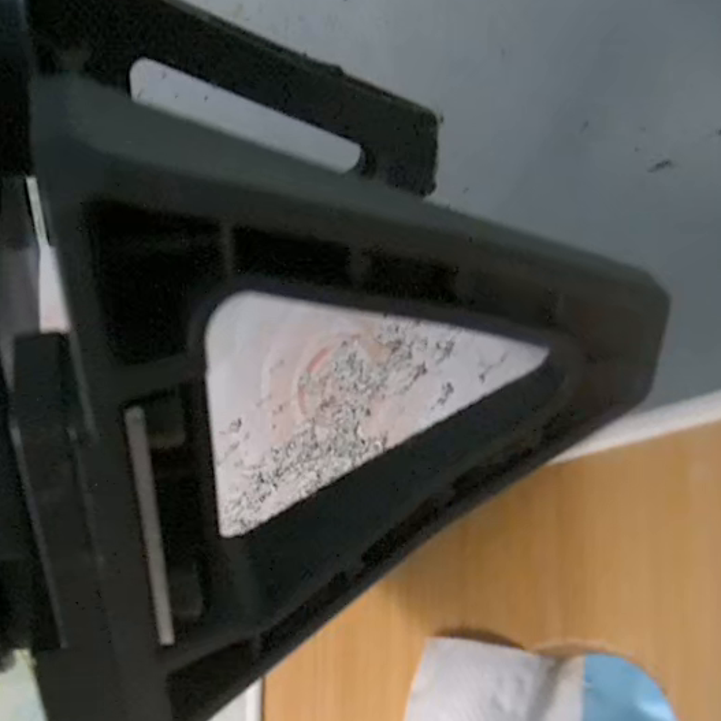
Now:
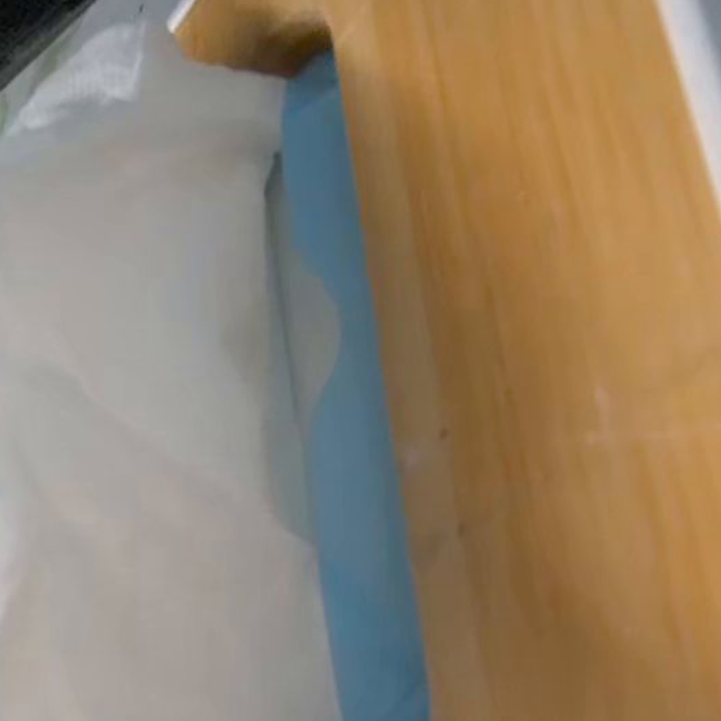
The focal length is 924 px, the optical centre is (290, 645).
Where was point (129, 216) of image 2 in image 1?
out of view
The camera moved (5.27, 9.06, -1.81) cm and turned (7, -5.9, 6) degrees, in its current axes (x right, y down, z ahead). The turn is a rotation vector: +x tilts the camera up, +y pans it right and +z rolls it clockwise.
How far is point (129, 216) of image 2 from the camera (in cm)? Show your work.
Same point in image 1: out of view, so can't triangulate
Estimated depth ~ 11.7 cm
